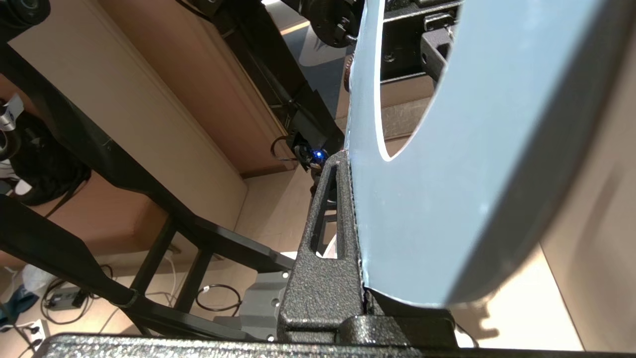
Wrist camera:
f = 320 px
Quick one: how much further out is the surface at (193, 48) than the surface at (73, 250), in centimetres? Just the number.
89.8

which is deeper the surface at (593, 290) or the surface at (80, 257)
surface at (593, 290)

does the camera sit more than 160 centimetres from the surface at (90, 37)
No.

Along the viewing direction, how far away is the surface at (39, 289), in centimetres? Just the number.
159.9

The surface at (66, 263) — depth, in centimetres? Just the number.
18.8

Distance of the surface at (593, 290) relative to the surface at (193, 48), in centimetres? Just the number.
128.8

